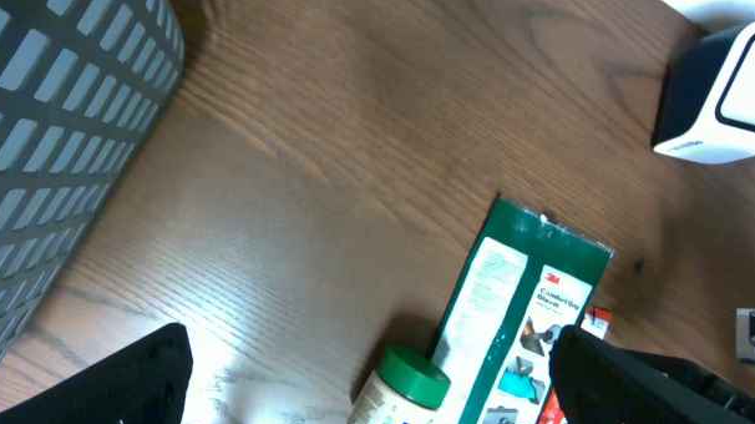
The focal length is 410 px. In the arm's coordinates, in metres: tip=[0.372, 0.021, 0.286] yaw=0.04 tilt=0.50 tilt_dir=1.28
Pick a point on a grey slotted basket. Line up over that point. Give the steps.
Grey slotted basket: at (75, 46)
Spot straight below the gripper: (311, 243)
Error right in the image ≈ -0.119 m
Error up in the image ≈ 0.107 m
Image right, in the arm's axes = (cos(yaw), sin(yaw)) = (cos(0.04), sin(0.04)) = (0.999, 0.040)
Image up, in the arm's axes = (-sin(yaw), cos(yaw)) = (-0.040, 0.999)
Move = error right * image right + error up * image up = -0.119 * (0.999, 0.040) + 0.107 * (-0.040, 0.999) = (-0.123, 0.102) m
Target = tip + move = (0.372, 0.021) + (-0.123, 0.102) = (0.249, 0.123) m
Distance to move = sqrt((-0.123)^2 + 0.102^2) = 0.160 m
Already lined up (within 0.02 m)? 0.160 >= 0.02, so no
